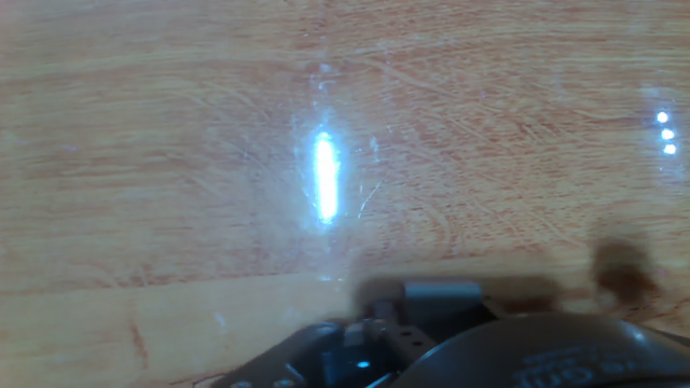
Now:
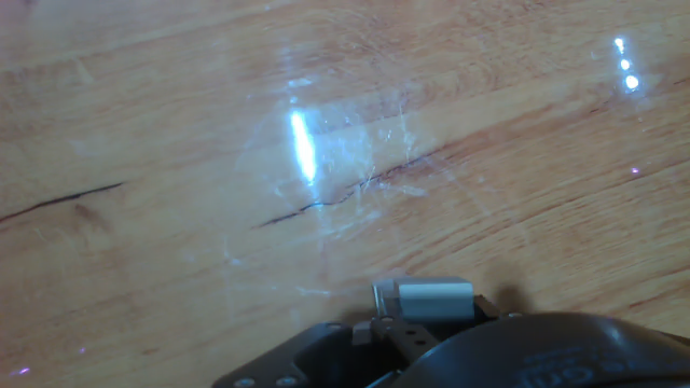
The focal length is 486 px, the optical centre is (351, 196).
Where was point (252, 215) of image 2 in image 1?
out of view
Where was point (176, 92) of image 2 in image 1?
out of view
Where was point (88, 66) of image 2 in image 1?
out of view
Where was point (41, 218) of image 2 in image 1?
out of view
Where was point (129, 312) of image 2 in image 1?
out of view
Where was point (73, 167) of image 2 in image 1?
out of view
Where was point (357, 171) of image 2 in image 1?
[192, 360]
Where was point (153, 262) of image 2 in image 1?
out of view
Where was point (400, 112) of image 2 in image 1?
[283, 271]
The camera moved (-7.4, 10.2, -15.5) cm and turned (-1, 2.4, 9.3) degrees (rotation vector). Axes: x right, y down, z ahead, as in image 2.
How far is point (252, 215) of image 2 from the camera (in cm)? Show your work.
Same point in image 1: out of view, so can't triangulate
Depth ≈ 37.4 cm
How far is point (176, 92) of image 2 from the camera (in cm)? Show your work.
Same point in image 1: out of view, so can't triangulate
Depth ≈ 37.6 cm
